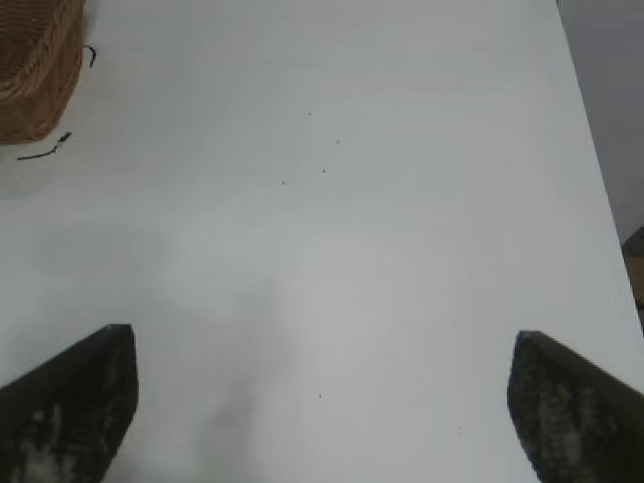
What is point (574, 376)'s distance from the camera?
96mm

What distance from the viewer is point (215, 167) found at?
0.439 m

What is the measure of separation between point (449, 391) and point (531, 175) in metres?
0.210

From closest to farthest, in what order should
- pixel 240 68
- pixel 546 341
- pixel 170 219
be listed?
pixel 546 341 → pixel 170 219 → pixel 240 68

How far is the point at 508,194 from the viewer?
0.432 meters

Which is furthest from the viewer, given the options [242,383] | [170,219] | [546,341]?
[170,219]

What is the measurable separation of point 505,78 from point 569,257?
20.8 cm

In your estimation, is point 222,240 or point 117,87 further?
point 117,87

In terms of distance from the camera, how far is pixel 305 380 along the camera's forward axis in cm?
33.7

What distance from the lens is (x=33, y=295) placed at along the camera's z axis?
366 mm

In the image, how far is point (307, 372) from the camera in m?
0.339

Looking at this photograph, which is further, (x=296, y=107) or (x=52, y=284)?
(x=296, y=107)

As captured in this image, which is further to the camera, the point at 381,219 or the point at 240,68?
the point at 240,68

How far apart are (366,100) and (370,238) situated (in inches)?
6.27

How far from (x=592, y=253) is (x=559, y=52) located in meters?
0.251

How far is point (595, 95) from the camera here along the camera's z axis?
673 mm

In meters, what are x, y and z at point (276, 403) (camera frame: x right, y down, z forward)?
(-0.031, 0.109, 0.328)

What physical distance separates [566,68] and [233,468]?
480 millimetres

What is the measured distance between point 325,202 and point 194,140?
0.133 m

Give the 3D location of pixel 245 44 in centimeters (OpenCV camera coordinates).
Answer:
(-8.3, -19.1, 53.4)

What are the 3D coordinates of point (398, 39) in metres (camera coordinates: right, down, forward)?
(0.078, -0.201, 0.547)

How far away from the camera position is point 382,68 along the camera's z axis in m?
0.519

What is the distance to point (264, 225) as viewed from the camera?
1.332 ft
